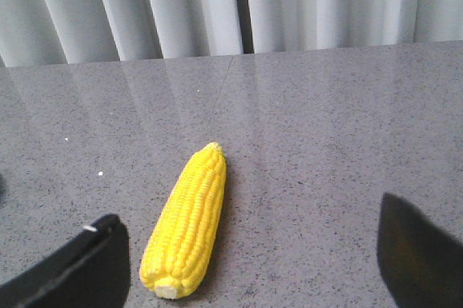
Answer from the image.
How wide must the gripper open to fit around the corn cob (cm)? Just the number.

5.0

